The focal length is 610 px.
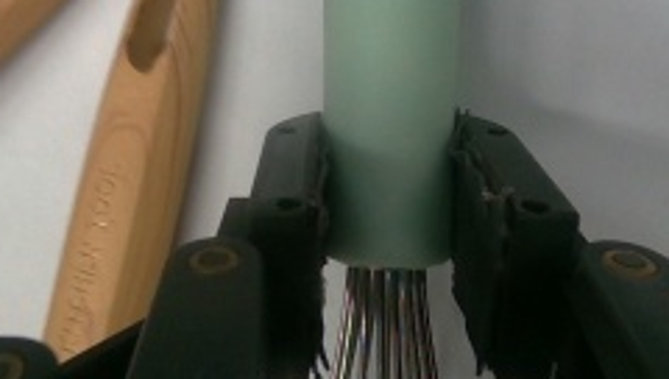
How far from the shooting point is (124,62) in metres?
0.121

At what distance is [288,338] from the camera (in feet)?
0.266

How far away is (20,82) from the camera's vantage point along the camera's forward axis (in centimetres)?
14.3

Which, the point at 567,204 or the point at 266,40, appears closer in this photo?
the point at 567,204

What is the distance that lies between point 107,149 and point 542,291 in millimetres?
87

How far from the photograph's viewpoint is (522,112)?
0.120 metres

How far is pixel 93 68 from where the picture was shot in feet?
0.454

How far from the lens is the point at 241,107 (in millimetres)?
132

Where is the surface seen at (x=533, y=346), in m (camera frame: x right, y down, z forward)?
(0.025, 0.020, 0.080)

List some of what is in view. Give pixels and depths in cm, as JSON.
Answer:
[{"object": "whisk", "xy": [391, 15], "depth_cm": 8.5}]

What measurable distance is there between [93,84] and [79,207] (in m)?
0.032

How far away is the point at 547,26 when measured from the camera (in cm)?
11.7

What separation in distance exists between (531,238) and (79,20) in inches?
4.52

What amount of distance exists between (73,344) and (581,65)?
11.4cm

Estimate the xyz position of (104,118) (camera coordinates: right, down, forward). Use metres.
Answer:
(-0.047, -0.015, 0.122)

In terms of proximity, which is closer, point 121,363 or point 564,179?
point 121,363

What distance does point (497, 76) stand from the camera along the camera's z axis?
0.393 feet

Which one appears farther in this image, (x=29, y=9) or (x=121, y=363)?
(x=29, y=9)
